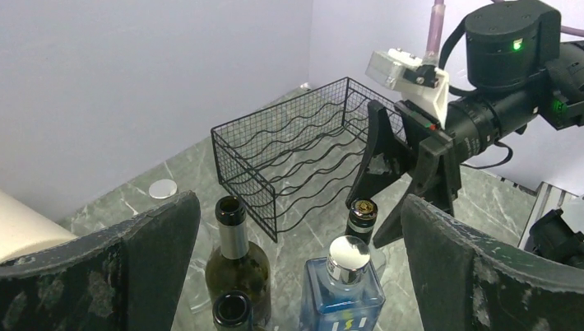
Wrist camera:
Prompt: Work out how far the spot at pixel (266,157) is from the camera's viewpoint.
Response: 33.1 inches

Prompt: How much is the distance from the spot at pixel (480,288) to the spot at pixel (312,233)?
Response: 24.0 inches

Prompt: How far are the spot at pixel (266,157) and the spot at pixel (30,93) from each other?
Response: 17.7 inches

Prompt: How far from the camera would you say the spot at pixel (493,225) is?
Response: 27.7 inches

